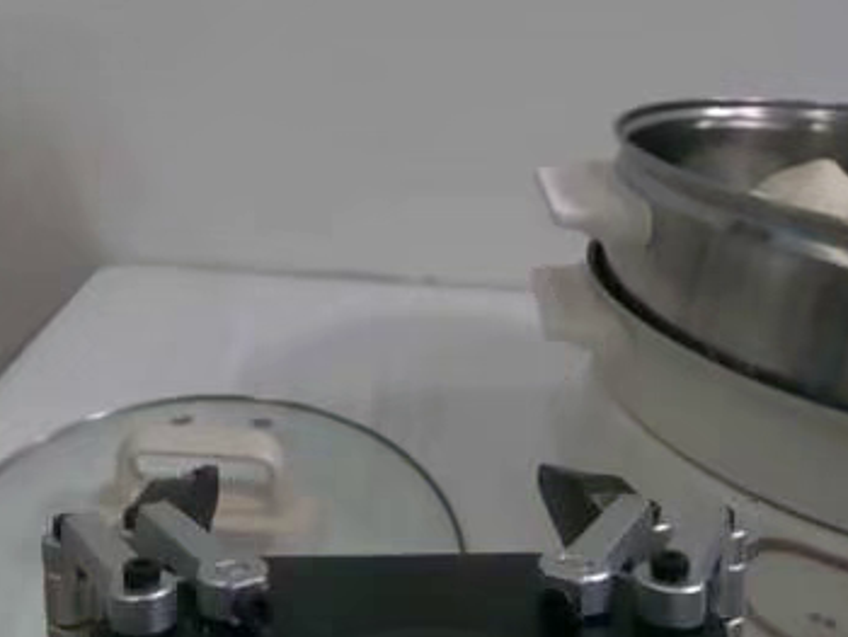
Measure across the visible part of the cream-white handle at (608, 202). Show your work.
Physical span ≈ 4.4 cm
Edge pixels: (546, 202), (643, 202)
Span in the image = 643 - 546 = 97 px
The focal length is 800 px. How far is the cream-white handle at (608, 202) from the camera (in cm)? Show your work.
Depth = focal length × physical span / span in the image = 800 × 4.4 / 97 = 36.3 cm
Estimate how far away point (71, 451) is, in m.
0.499
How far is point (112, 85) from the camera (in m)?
0.711
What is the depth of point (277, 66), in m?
0.694
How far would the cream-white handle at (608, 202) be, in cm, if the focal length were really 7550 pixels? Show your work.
Depth = focal length × physical span / span in the image = 7550 × 4.4 / 97 = 342.5 cm
